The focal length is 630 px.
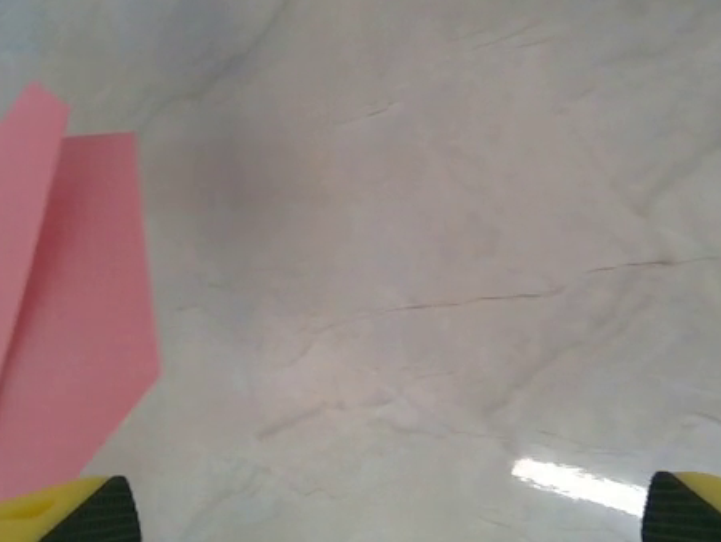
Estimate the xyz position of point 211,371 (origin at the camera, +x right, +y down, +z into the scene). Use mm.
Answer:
(-86, 58, 367)

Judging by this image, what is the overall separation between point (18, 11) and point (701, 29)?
0.525m

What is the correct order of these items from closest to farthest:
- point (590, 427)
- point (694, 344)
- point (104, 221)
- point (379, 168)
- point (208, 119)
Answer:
1. point (694, 344)
2. point (590, 427)
3. point (104, 221)
4. point (379, 168)
5. point (208, 119)

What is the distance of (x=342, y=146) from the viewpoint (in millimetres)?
271

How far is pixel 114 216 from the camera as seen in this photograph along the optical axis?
0.236 metres

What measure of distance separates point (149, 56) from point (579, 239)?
0.288 m

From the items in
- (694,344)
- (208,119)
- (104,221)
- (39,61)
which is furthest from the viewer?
(39,61)

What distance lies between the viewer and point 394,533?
0.907 feet

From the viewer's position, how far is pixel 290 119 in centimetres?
29.3

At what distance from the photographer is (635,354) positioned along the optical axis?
0.629 ft

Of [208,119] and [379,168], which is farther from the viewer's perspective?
[208,119]

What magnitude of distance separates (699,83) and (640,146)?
0.074ft

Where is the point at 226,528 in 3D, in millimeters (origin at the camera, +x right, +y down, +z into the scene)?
(-80, 154, 376)

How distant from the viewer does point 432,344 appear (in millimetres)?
249

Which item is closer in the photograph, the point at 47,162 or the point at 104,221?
the point at 47,162

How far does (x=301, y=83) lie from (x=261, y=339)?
0.131 meters

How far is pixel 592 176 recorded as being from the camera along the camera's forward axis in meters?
0.195

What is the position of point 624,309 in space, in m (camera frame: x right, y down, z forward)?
(0.082, 0.012, 0.193)

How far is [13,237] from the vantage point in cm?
21.4

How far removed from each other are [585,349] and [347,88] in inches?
5.65

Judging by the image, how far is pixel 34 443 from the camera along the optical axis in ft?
0.735

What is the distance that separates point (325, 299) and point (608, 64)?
0.157m

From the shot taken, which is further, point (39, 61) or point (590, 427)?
point (39, 61)
